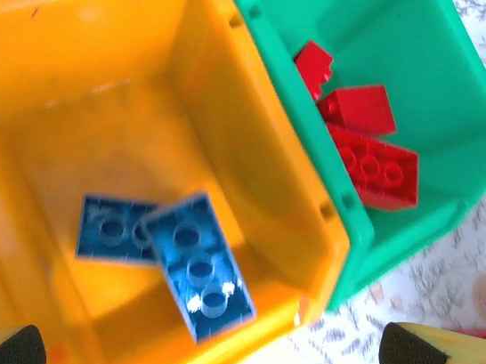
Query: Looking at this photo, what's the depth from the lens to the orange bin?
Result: roughly 18.8 centimetres
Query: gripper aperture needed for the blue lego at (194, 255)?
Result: roughly 3.1 centimetres
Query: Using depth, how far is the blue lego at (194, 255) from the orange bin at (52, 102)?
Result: roughly 11.6 centimetres
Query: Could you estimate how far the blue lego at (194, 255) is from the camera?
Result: roughly 15.7 centimetres
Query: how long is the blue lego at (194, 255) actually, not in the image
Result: roughly 6.1 centimetres
